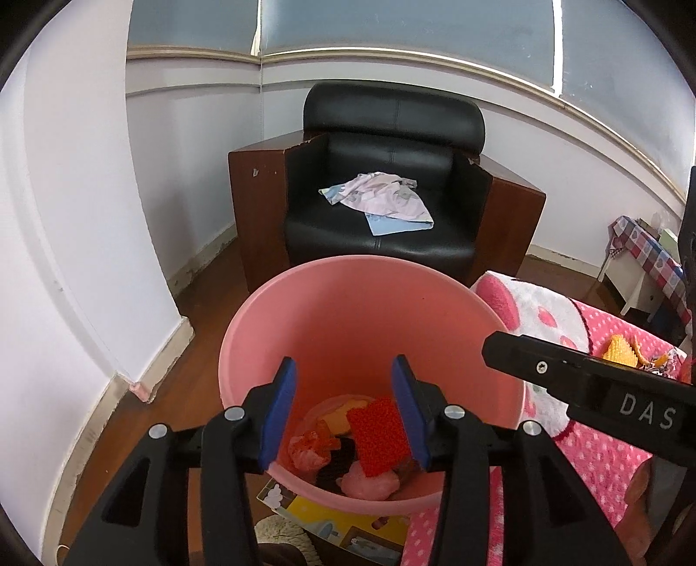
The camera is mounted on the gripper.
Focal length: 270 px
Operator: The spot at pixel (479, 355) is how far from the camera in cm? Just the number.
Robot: 21.1
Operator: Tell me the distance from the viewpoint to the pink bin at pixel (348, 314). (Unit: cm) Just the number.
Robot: 27.9
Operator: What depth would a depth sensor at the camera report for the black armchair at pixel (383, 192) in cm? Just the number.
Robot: 80.1
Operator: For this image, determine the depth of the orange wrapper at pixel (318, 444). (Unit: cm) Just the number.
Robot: 27.5
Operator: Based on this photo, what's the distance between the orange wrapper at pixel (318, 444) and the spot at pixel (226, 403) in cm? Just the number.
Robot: 18.2
